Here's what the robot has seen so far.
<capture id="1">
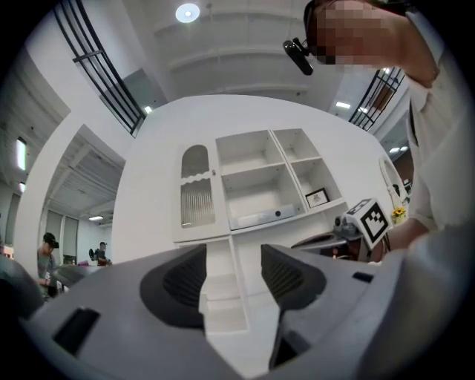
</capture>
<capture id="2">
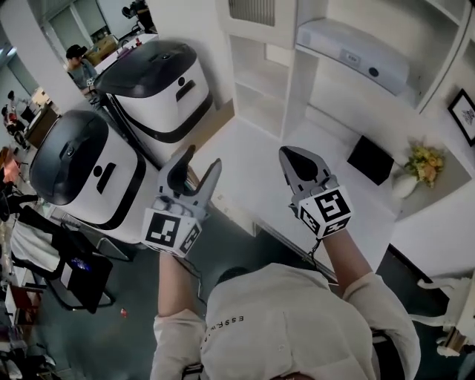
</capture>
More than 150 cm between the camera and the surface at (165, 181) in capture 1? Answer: no
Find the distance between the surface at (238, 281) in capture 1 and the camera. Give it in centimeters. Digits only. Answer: 42.0
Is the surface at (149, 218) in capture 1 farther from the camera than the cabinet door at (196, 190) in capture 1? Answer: yes
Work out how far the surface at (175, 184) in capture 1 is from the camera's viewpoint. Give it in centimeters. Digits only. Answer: 61.0
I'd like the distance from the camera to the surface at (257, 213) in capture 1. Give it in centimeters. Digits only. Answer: 52.3
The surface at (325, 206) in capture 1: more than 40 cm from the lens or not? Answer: yes
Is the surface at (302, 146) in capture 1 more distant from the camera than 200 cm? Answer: no
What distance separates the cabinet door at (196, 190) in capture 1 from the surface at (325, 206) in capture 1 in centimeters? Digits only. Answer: 71.6
